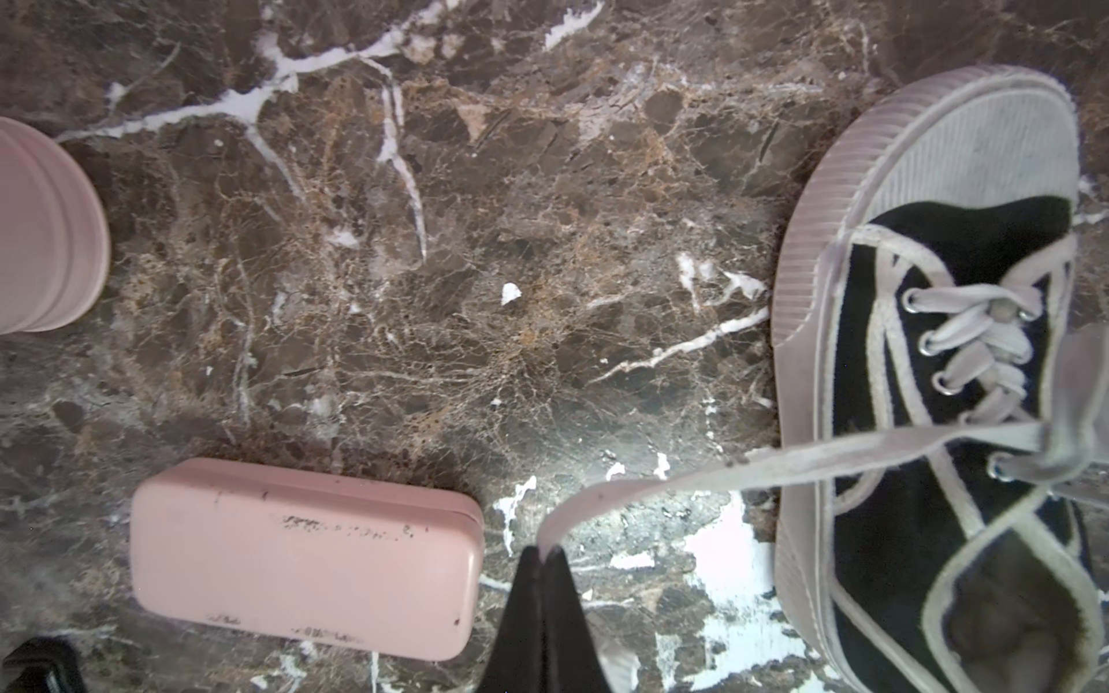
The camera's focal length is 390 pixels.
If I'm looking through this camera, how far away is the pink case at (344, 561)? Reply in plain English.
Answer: I'd say 18.0 centimetres.
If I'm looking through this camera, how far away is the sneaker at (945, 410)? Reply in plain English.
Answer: I'd say 14.0 centimetres.
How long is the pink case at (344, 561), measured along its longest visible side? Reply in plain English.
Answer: 16.2 centimetres, roughly.
